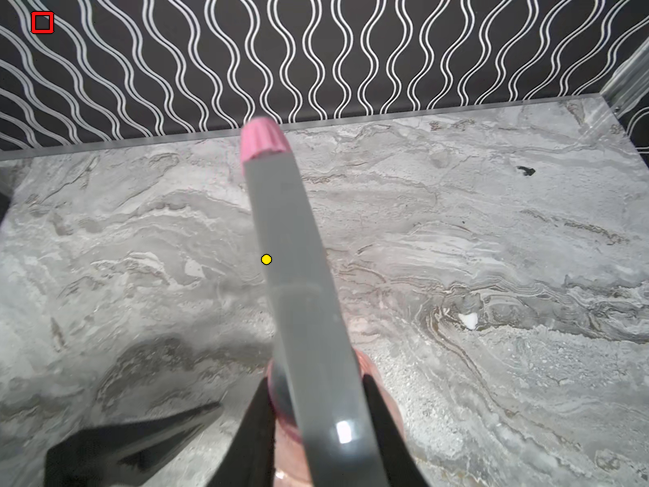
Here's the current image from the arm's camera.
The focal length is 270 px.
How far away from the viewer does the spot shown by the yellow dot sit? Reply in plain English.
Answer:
Estimated at 0.076 m.
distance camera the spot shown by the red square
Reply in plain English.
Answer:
Depth: 0.346 m.
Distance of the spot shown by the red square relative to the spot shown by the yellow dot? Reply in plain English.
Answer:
Straight line: 0.524 m.
